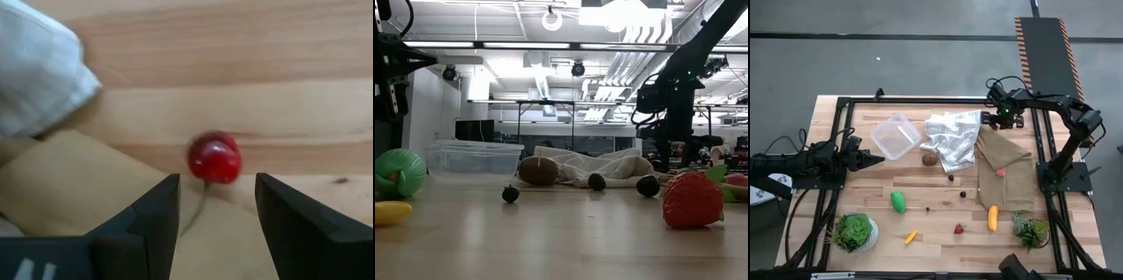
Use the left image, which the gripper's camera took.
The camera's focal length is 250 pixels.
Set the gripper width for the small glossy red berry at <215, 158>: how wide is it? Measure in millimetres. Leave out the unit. 24
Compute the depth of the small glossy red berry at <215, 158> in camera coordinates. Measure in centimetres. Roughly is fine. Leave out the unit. 11
